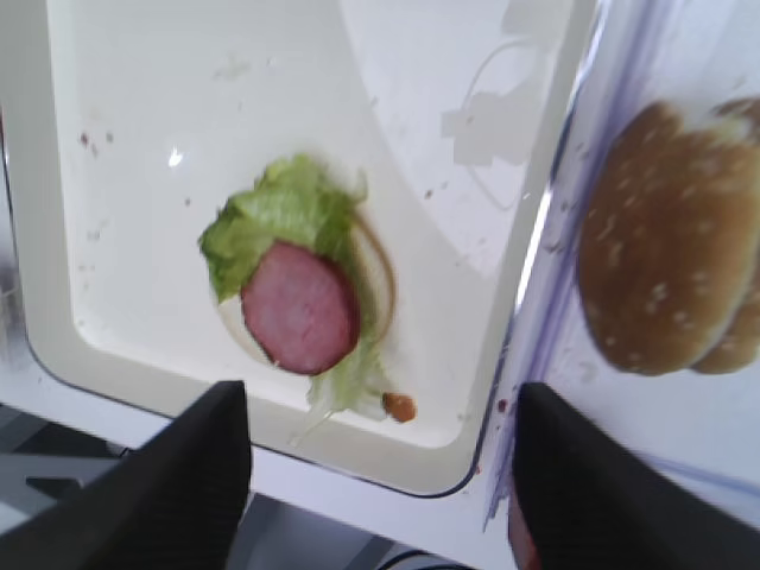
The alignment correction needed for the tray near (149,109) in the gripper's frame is 4.3 inches to the left and 1.7 inches up.
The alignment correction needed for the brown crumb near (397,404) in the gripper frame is 0.3 inches to the right and 3.9 inches down.
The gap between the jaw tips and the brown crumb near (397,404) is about 7.1 inches.
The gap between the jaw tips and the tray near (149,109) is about 8.6 inches.
